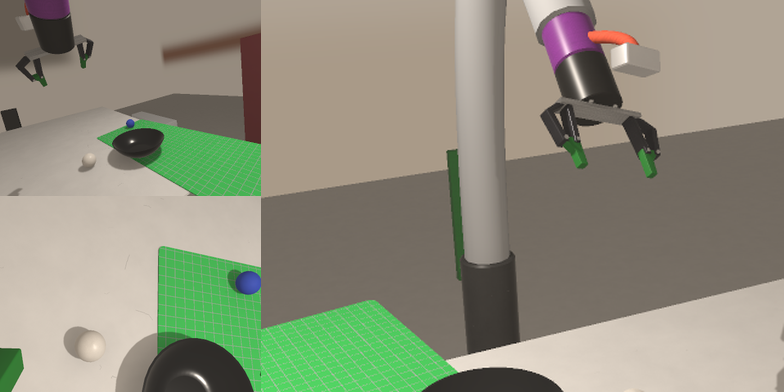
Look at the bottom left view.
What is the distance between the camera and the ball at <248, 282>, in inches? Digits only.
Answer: 17.4
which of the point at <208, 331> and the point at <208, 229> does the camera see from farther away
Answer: point at <208, 229>
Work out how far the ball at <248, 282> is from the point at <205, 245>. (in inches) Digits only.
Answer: 4.0
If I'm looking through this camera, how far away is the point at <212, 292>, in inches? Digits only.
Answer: 17.9
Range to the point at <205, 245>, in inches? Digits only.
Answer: 19.2
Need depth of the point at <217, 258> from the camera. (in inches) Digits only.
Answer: 19.0
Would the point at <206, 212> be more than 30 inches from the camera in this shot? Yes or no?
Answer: no
